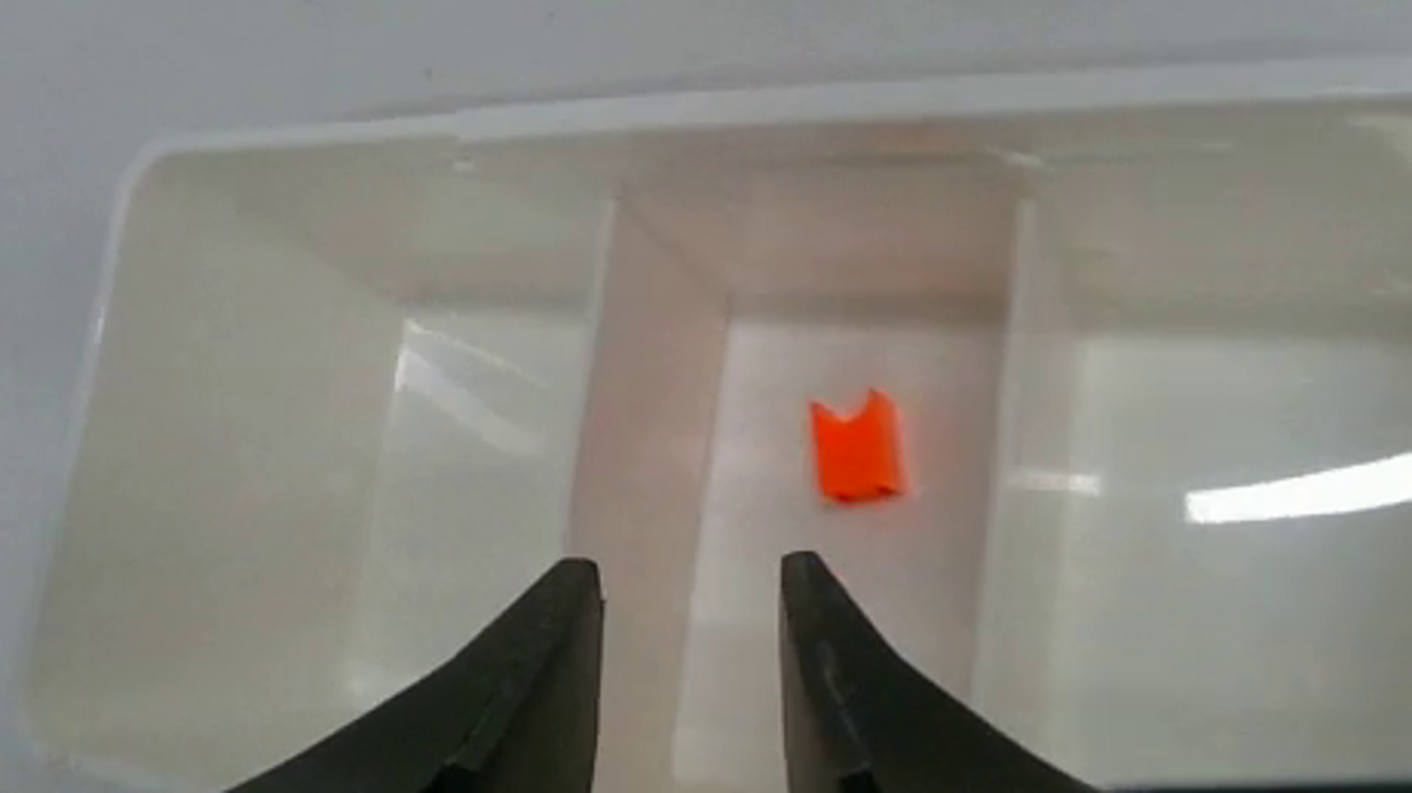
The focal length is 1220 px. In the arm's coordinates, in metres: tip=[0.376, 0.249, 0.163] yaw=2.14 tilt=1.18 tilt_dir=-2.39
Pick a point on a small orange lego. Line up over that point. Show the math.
Small orange lego: at (859, 448)
Spot straight below the gripper: (962, 657)
Error right in the picture ≈ -0.016 m
Error up in the picture ≈ 0.045 m
Picture right, in the arm's axes = (cos(yaw), sin(yaw)) = (cos(2.14), sin(2.14)) = (-0.539, 0.842)
Picture up, in the arm's axes = (-sin(yaw), cos(yaw)) = (-0.842, -0.539)
Move = error right × picture right + error up × picture up = -0.016 × (-0.539, 0.842) + 0.045 × (-0.842, -0.539) = (-0.029, -0.038) m
New position = tip + move = (0.376, 0.249) + (-0.029, -0.038) = (0.347, 0.211) m
Length of the move = √((-0.029)² + (-0.038)²) = 0.048 m
Lined up to begin with (within 0.02 m)? 0.048 ≥ 0.02, so no
